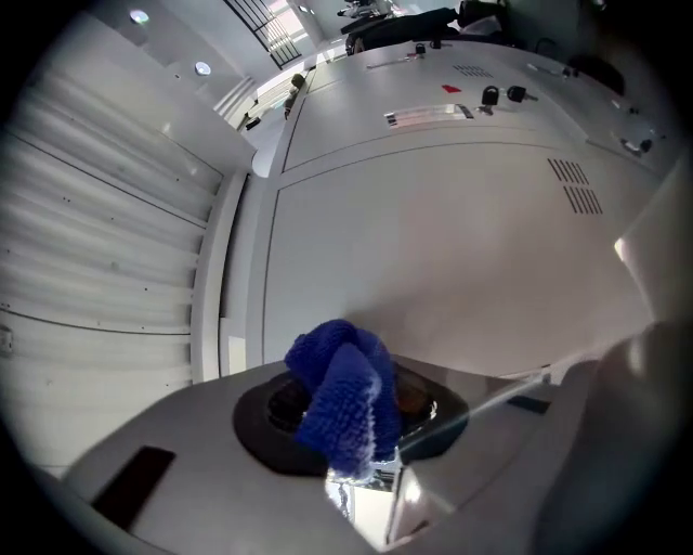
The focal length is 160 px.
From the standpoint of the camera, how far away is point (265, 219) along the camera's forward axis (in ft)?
0.61

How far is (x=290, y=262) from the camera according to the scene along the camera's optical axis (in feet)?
0.51

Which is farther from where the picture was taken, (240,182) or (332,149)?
(240,182)

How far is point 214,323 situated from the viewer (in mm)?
782

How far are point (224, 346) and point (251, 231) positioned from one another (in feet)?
2.30

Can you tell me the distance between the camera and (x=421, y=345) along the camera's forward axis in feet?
0.33

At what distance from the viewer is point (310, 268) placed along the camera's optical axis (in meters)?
0.15

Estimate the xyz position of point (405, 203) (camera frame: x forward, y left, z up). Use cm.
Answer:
(12.6, -4.9, 6.1)

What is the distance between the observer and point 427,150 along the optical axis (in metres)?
0.13

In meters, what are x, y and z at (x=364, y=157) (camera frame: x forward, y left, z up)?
(0.152, -0.019, 0.126)

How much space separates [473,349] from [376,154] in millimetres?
195

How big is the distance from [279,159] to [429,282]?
0.26m

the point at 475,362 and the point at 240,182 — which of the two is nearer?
the point at 475,362

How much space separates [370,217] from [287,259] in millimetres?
90

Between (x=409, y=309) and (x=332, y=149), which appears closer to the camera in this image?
(x=409, y=309)

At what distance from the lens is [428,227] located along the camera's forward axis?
11.6cm

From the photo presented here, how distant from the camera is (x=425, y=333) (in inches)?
4.03
